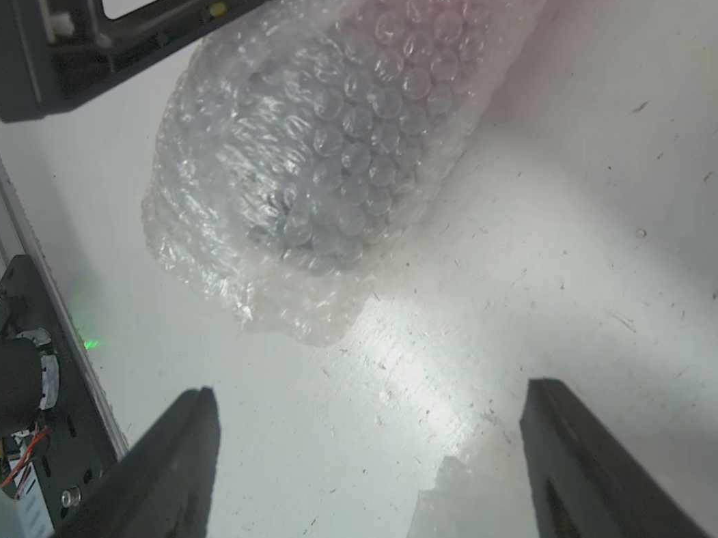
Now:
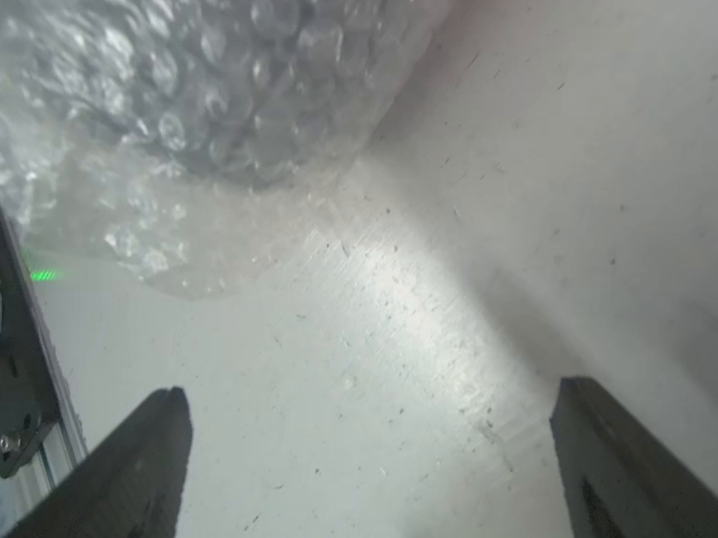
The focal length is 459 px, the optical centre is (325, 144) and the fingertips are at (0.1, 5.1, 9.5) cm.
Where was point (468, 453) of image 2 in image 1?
[478, 435]
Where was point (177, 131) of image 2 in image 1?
[295, 230]
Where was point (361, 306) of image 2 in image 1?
[392, 337]
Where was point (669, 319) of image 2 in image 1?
[599, 322]
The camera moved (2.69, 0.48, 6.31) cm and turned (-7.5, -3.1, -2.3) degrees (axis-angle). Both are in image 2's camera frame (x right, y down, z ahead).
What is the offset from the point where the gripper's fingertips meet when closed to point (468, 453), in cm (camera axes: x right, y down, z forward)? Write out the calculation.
In image 1: (478, 435)
Lens distortion: small
Without the rotation = (478, 435) rotated by (7.5, 3.1, 2.3) degrees = (484, 367)
Shift in y = 367 − 453 = -86 px
Pixels from centre = 367 − 144 = 223 px
Depth = (focal length × move down − pixels from centre × move ahead) / shift = (459 × 0.48 − 223 × 6.31) / (-86) = (220.32 − 1407.13) / (-86) = -1186.81 / (-86) = 13.8 cm
Right of the camera ≈ 4.3 cm
Down from the camera ≈ 8.7 cm
Offset = (right, down, depth) − fingertips = (4.3, 8.7, 13.8) − (0.1, 5.1, 9.5) = (4.2, 3.6, 4.3) cm
Would closing now pinch that exact spot? no
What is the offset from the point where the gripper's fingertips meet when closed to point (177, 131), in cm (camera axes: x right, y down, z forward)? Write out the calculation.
In image 1: (295, 230)
Lens distortion: small
Without the rotation = (295, 230) rotated by (7.5, 3.1, 2.3) degrees = (318, 168)
Shift in x = 318 − 177 = 141 px
Pixels from centre = 318 − 325 = -7 px
Depth = (focal length × move right − pixels from centre × move ahead) / shift = (459 × 2.69 − (-7) × 6.31) / 141 = (1234.71 − (-44.17)) / 141 = 1278.88 / 141 = 9.1 cm
Right of the camera = (x − centre x) × depth / focal length = (177 − 325) × 9.1 / 459 = -2.9 cm
Down from the camera = (y − centre y) × depth / focal length = (131 − 144) × 9.1 / 459 = -0.3 cm
Offset = (right, down, depth) − fingertips = (-2.9, -0.3, 9.1) − (0.1, 5.1, 9.5) = (-3.0, -5.4, -0.4) cm
Would closing now pinch that exact spot? no
